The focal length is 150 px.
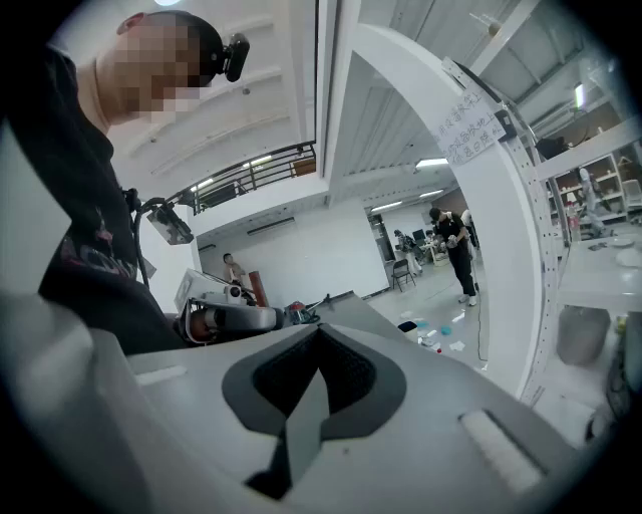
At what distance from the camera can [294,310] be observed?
3056mm

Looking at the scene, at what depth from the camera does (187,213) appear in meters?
1.30

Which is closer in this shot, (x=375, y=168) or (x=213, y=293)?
(x=213, y=293)

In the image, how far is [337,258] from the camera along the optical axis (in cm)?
403.9

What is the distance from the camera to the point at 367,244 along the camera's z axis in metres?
4.12

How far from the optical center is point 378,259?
13.503ft

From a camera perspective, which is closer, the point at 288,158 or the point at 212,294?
the point at 212,294

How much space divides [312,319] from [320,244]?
6.293 feet

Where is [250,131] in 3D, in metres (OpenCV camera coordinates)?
(-2.378, -4.066, 4.009)

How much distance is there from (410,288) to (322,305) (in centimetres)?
232.0

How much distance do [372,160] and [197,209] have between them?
4085 millimetres

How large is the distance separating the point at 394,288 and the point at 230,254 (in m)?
4.62

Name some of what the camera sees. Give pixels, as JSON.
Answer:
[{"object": "paper notice", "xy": [469, 124]}, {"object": "bystander", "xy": [456, 247]}]

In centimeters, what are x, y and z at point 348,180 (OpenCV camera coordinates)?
(56.9, -150.1, 295.9)

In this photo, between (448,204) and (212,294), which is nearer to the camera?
(212,294)

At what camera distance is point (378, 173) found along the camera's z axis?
9.867 feet

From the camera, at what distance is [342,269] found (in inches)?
158.65

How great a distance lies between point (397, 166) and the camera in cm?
302.4
